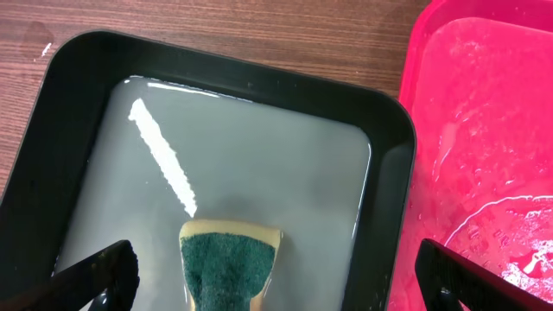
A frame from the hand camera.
The estimated depth of the surface at (497, 244) from the camera is 166 millimeters.
Of the surface at (469, 66) and the surface at (271, 71), the one with the larger depth is the surface at (469, 66).
Out of the surface at (232, 279) and the surface at (283, 154), the one further from the camera is the surface at (283, 154).
The straight-line distance between the surface at (497, 244) and the surface at (79, 256) is 251 millimeters.
The surface at (320, 265) sits 165 millimeters from the camera.
Along the camera's viewing axis, the surface at (79, 256) is 167 millimeters out.
